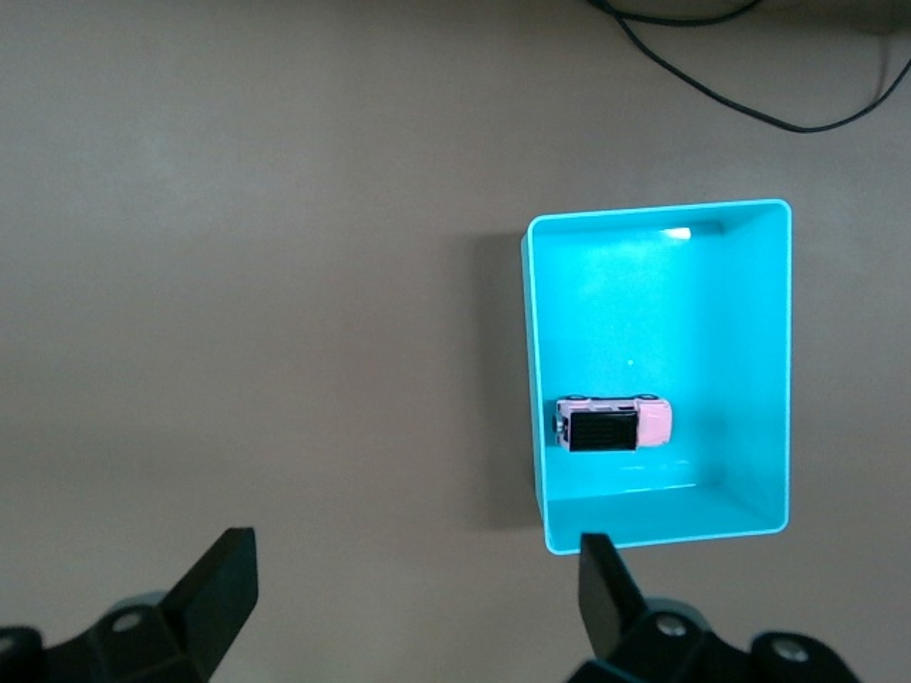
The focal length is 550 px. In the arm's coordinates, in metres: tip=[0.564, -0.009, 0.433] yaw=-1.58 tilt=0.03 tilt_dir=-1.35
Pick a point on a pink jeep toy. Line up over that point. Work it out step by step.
Pink jeep toy: at (631, 423)
Going straight down, the gripper lands at: (431, 355)
Gap right in the picture: about 0.205 m
Gap up in the picture: about -0.068 m
Picture right, in the arm's axes = (cos(yaw), sin(yaw)) = (cos(-1.58), sin(-1.58)) = (-0.009, -1.000)
Picture up, in the arm's axes = (-sin(yaw), cos(yaw)) = (1.000, -0.009)
Move = gap right * picture right + gap up * picture up = 0.205 * (-0.009, -1.000) + (-0.068) * (1.000, -0.009) = (-0.070, -0.204) m
Target = tip + move = (0.564, -0.009) + (-0.070, -0.204) = (0.494, -0.213) m
Length of the move = sqrt((-0.070)^2 + (-0.204)^2) = 0.216 m
Lined up before the move (within 0.02 m)? 0.216 >= 0.02, so no
